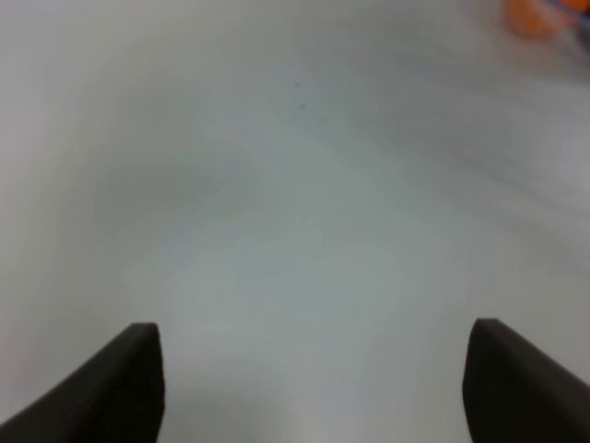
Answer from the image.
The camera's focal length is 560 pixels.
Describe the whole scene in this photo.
A pale greyish surface fills most of the slightly blurry view, with a couple of tiny dark specks on it. Two dark gripper fingers poke in at the bottom left and bottom right. At the top right corner, something orange is partly visible along with a dark blue part.
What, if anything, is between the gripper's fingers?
Nothing is held; the fingers are open and empty.
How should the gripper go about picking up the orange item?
Move the camera first so that the whole item is in view, then close the jaws on it gently.
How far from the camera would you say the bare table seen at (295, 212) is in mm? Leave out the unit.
442
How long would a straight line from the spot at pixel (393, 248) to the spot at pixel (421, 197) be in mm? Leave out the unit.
54
